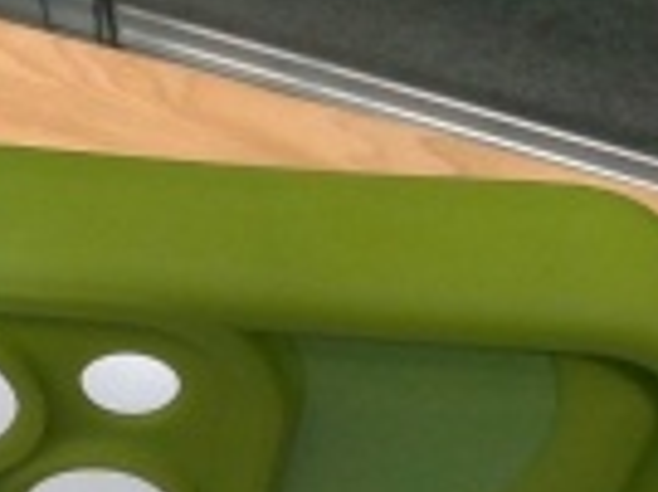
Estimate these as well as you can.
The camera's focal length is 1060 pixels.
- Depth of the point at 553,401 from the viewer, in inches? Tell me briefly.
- Looks like 3.1 inches.
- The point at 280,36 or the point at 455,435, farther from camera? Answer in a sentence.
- It would be the point at 280,36.
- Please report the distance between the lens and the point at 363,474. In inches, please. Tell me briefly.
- Close to 3.2 inches.
